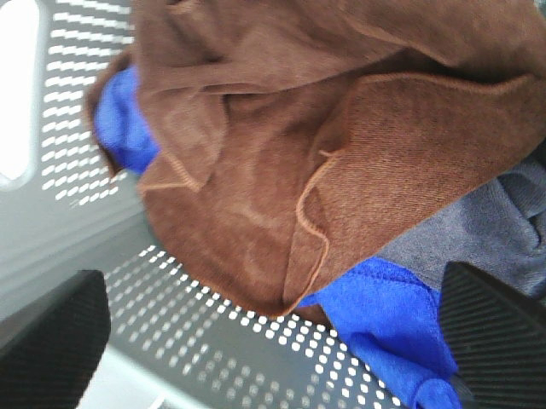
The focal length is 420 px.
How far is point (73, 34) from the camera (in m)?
0.276
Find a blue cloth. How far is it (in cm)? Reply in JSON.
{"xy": [384, 315], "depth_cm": 28.3}
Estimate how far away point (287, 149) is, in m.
0.276
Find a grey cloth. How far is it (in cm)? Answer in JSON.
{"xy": [478, 230], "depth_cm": 25.3}
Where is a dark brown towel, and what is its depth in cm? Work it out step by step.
Pixel: (281, 153)
Edges: (156, 158), (523, 158)
Apparent span = 523 − 156 = 367 px
True span ≈ 24.5 cm
Depth = focal length × true span / apparent span = 420 × 24.5 / 367 = 28.0 cm
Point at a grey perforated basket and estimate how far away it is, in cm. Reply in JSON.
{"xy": [213, 341], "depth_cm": 28.3}
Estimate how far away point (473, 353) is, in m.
0.105
